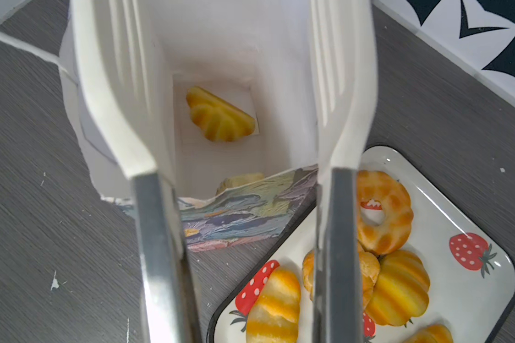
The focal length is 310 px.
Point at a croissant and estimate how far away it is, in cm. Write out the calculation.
Location: (272, 322)
Edges: (245, 332), (297, 336)
Size in the image = √((297 - 245)² + (336 - 332)²) = 52 px
Actual size ≈ 5.9 cm
Distance = focal length × actual size / size in the image = 310 × 5.9 / 52 = 35.2 cm
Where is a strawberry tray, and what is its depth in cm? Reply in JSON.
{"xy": [473, 291], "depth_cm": 40.4}
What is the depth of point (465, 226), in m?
0.425
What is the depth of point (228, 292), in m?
0.381
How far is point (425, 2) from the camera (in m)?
0.483
